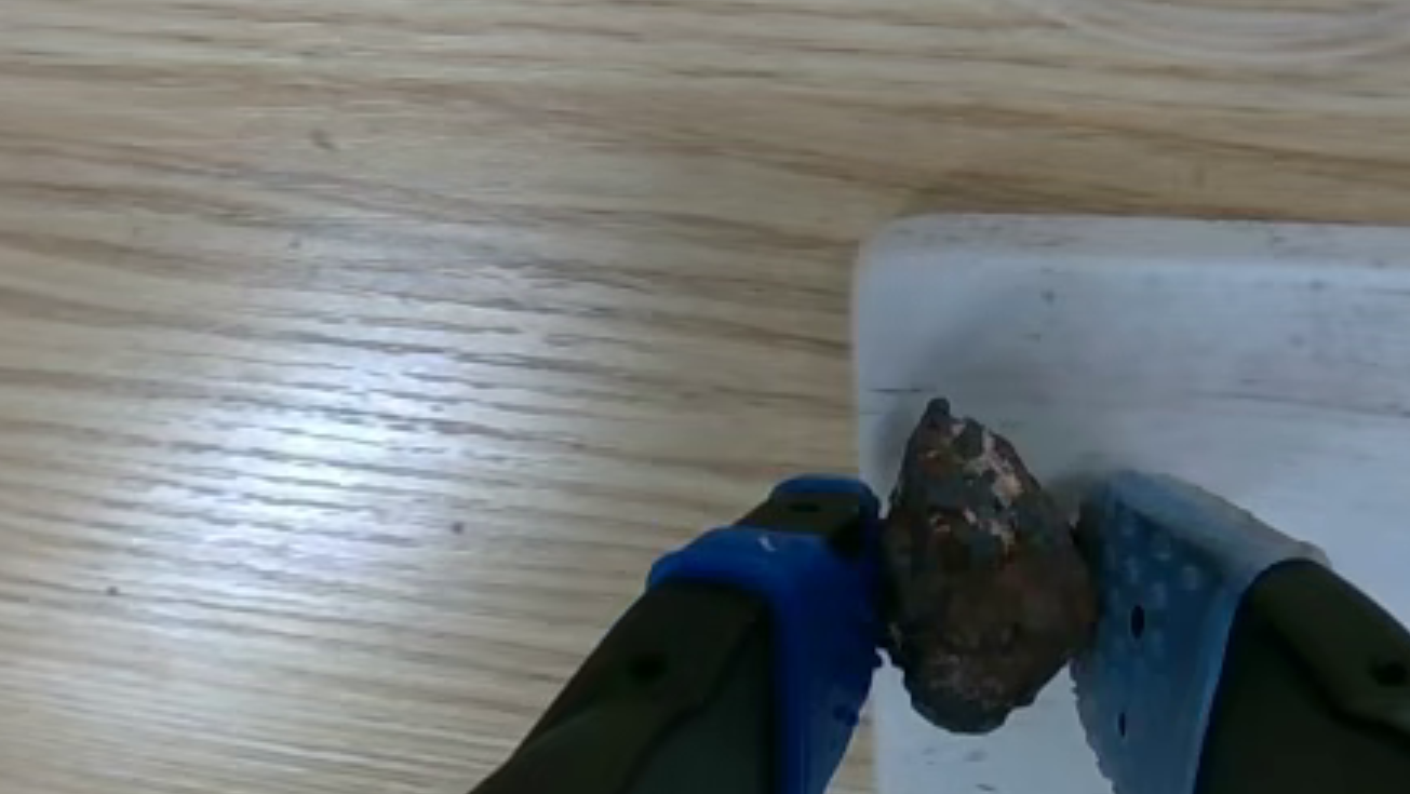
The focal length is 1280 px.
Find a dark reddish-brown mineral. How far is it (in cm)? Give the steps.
Pixel: (993, 597)
Endpoints: (885, 570), (1082, 557)
Apparent size = √((1082 - 885)² + (570 - 557)²) = 197 px
True size ≈ 2.0 cm
Depth = focal length · true size / apparent size = 1280 · 2.0 / 197 = 13.0 cm
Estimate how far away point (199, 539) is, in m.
0.157
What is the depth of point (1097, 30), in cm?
10.6
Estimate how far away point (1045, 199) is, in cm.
11.4
